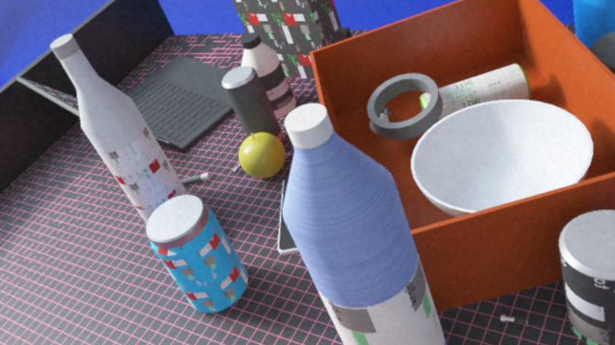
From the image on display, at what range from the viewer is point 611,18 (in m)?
0.837

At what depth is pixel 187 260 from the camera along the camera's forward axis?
2.205 feet

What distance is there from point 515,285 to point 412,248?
0.194 metres

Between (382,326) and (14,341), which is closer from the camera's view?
(382,326)

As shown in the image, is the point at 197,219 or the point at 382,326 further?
the point at 197,219

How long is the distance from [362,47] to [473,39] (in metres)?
0.161

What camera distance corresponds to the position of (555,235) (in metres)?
0.589

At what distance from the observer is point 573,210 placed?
57.1 centimetres

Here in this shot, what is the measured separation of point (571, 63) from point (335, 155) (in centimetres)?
44.5

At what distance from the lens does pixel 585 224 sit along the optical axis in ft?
1.752

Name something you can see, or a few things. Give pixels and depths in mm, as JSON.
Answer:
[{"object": "bottle", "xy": [268, 73], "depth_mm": 959}, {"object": "can", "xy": [250, 102], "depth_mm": 880}, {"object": "jar", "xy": [197, 253], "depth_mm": 671}]

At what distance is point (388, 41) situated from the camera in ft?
2.908

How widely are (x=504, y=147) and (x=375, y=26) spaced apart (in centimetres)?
174.0

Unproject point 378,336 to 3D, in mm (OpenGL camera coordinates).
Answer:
(57, -133, -507)

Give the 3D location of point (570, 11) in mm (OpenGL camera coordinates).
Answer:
(862, 529, -2066)

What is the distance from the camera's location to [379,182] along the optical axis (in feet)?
1.459

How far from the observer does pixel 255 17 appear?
103.5 cm
